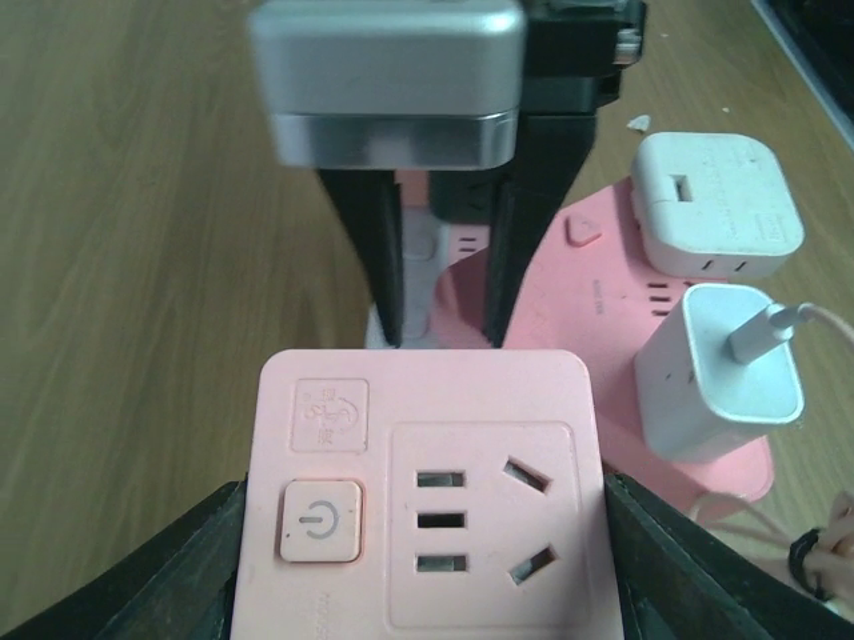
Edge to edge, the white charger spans 4.9 cm.
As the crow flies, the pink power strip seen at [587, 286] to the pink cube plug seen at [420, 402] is 13.3 cm.
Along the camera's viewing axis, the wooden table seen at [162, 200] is 31.2 cm out.
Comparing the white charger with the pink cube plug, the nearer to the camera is the pink cube plug.
